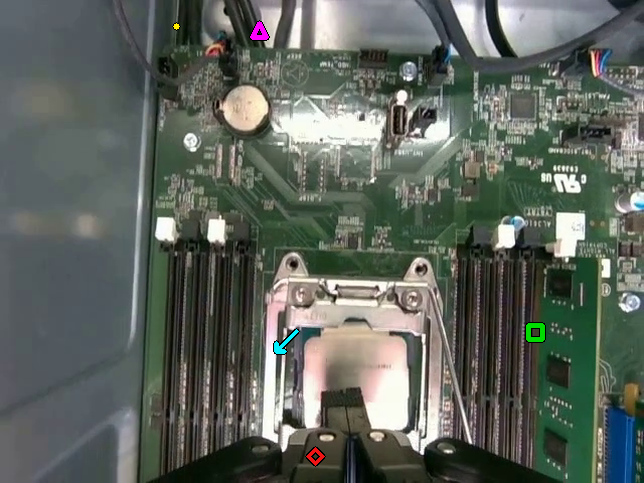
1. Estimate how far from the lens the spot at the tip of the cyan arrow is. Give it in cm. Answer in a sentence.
The estimated depth of the spot at the tip of the cyan arrow from the camera is 17.0 centimetres.
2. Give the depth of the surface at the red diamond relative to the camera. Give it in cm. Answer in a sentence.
By my estimate, the surface at the red diamond is 9.8 centimetres from the camera.
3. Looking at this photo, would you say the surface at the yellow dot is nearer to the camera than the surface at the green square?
no
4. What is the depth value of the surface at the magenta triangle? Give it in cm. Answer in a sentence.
The surface at the magenta triangle sits 18.9 centimetres from the camera.
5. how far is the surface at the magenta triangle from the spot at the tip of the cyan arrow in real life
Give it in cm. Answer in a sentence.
Taking depth into account, the spot at the tip of the cyan arrow and the surface at the magenta triangle are 14.9 centimetres apart.
